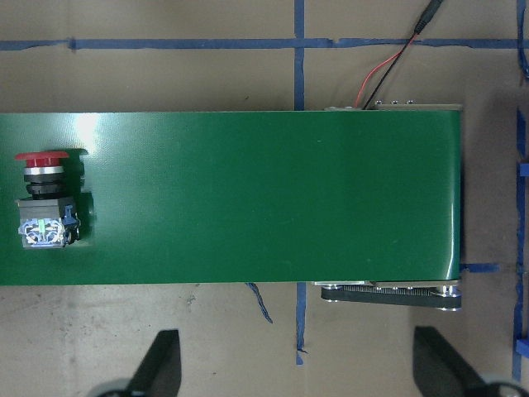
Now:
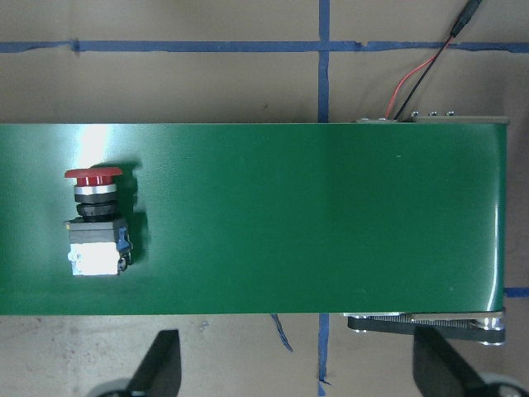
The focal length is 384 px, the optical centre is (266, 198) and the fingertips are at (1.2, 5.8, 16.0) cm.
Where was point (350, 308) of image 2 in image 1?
[318, 276]
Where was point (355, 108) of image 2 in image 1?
[328, 100]
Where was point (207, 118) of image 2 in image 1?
[192, 108]
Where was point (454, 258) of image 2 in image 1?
[414, 232]
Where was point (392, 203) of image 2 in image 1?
[356, 182]
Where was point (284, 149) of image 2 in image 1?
[258, 134]
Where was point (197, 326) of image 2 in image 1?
[185, 300]
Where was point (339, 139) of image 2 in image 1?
[307, 125]
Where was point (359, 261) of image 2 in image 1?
[327, 234]
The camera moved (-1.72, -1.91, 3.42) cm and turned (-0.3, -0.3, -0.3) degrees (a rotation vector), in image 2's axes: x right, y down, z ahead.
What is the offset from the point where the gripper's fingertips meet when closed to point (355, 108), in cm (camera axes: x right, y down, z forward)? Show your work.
Same point in image 1: (328, 100)
Lens distortion: small
Corrected for the turn = (328, 100) rotated by (0.3, 0.3, 0.3) degrees = (331, 98)
Shift in x = 331 - 355 = -24 px
Pixels from centre = 331 - 266 = 65 px
Depth = (focal length × move right - pixels from centre × move ahead) / shift = (384 × (-1.72) - 65 × 3.42) / (-24) = (-660.48 - 222.3) / (-24) = -882.78 / (-24) = 36.8 cm
Right of the camera = (x - centre x) × depth / focal length = (355 - 266) × 36.8 / 384 = 8.5 cm
Down from the camera = (y - centre y) × depth / focal length = (108 - 198) × 36.8 / 384 = -8.6 cm
Offset = (right, down, depth) - fingertips = (8.5, -8.6, 36.8) - (1.2, 5.8, 16.0) = (7.3, -14.4, 20.8) cm
Would the fingertips close on that exact spot? no
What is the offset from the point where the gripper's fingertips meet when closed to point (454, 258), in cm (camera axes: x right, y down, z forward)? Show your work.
Same point in image 1: (414, 232)
Lens distortion: small
Corrected for the turn = (414, 232) rotated by (0.3, 0.3, 0.3) degrees = (416, 231)
Shift in x = 416 - 454 = -38 px
Pixels from centre = 416 - 266 = 150 px
Depth = (focal length × move right - pixels from centre × move ahead) / shift = (384 × (-1.72) - 150 × 3.42) / (-38) = (-660.48 - 513) / (-38) = -1173.48 / (-38) = 30.9 cm
Right of the camera = (x - centre x) × depth / focal length = (454 - 266) × 30.9 / 384 = 15.1 cm
Down from the camera = (y - centre y) × depth / focal length = (258 - 198) × 30.9 / 384 = 4.8 cm
Offset = (right, down, depth) - fingertips = (15.1, 4.8, 30.9) - (1.2, 5.8, 16.0) = (13.9, -1.0, 14.9) cm
Would the fingertips close on that exact spot? no
